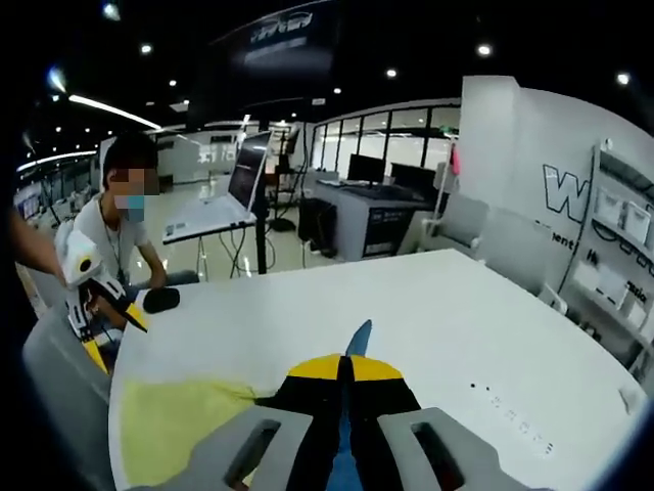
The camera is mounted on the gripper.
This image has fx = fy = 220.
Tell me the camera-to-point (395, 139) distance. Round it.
Approx. 372 centimeters
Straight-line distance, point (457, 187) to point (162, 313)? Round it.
Approx. 267 centimeters
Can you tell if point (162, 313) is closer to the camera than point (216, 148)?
Yes
